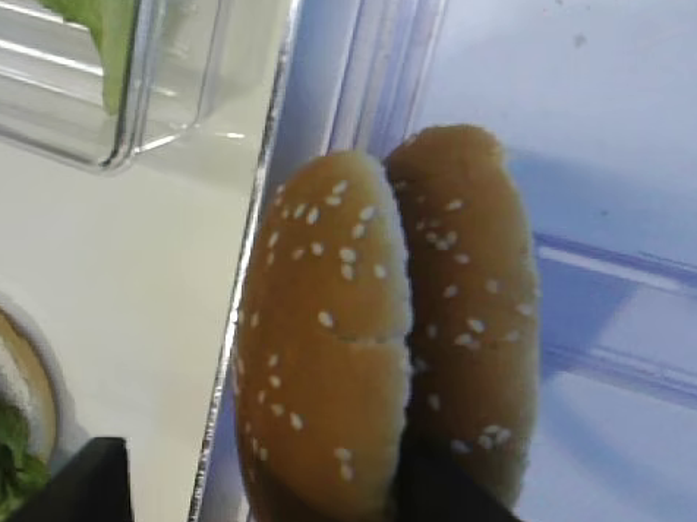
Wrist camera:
gap between jaw tips and the twin sesame bun at (x=387, y=331)?
35 mm
